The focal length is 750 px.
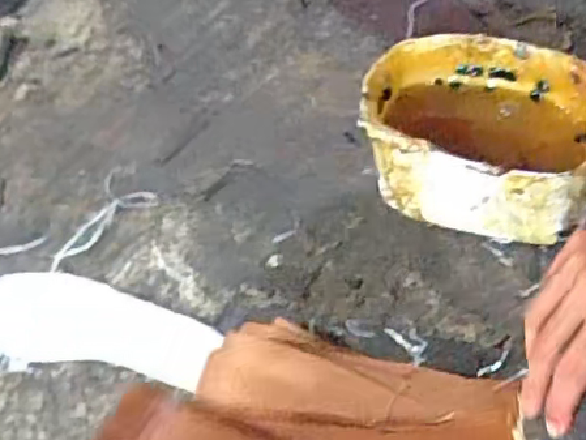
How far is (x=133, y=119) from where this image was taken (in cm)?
84.2

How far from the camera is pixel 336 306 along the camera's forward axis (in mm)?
685

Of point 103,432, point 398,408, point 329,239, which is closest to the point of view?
point 103,432

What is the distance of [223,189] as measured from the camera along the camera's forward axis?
77.3cm

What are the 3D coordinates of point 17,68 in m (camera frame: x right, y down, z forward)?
(-0.286, -0.160, 0.915)

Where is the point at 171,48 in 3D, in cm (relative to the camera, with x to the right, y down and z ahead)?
(-12.3, -18.3, 88.1)

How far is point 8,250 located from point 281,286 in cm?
27.0

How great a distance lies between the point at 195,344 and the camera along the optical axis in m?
0.684

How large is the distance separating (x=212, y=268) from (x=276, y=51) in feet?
0.829

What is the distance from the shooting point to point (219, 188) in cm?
77.5

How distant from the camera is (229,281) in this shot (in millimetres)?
721

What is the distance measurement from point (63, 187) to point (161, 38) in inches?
7.89

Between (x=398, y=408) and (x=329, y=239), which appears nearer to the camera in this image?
(x=398, y=408)

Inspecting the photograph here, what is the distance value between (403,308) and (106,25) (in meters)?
0.491

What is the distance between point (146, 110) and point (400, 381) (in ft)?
1.397

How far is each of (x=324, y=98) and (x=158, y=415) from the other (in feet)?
1.506

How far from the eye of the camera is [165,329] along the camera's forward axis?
70.4 cm

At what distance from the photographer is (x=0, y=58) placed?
92.8 centimetres

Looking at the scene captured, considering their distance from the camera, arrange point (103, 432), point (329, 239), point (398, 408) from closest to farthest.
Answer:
1. point (103, 432)
2. point (398, 408)
3. point (329, 239)

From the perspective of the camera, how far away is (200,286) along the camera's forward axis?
2.383 feet

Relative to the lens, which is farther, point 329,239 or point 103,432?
point 329,239

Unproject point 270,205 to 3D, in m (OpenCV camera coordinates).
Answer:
(-0.017, -0.012, 0.750)
